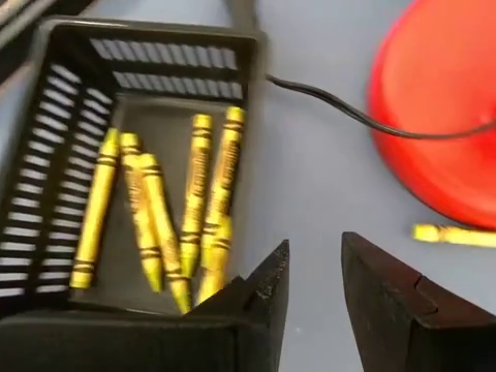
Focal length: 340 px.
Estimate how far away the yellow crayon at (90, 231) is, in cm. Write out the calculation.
True span ≈ 9.2 cm
Opposite edges: (79, 288), (113, 128)
Span in pixels = √((113 − 79)² + (288 − 128)²) = 164 px
Depth = focal length × true span / span in pixels = 340 × 9.2 / 164 = 19.1 cm
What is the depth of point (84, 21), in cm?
16.2
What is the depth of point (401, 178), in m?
0.18
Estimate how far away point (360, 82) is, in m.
0.20
